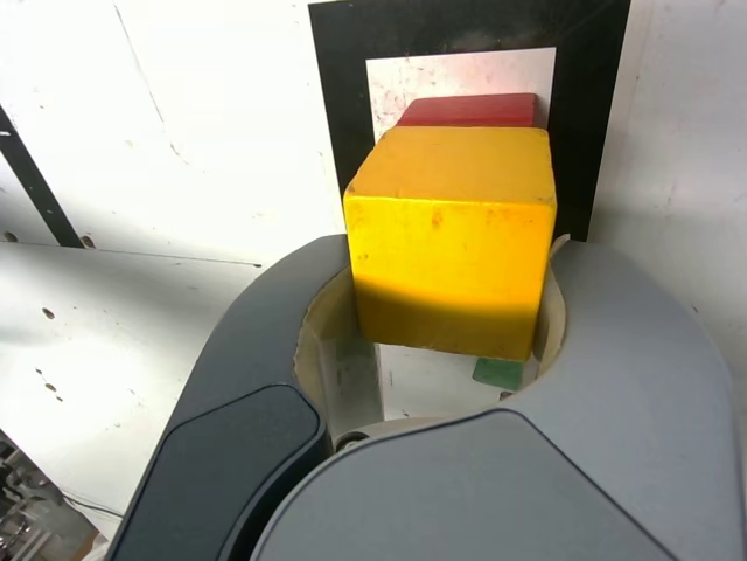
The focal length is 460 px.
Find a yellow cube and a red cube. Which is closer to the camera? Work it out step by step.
Yellow cube: pixel (451, 239), depth ~ 9.1 cm
Red cube: pixel (469, 109), depth ~ 14.1 cm
Comparison: 9.1 < 14.1
Closer: yellow cube
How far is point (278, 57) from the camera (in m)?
0.165
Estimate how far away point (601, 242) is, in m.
0.171
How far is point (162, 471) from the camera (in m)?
0.065
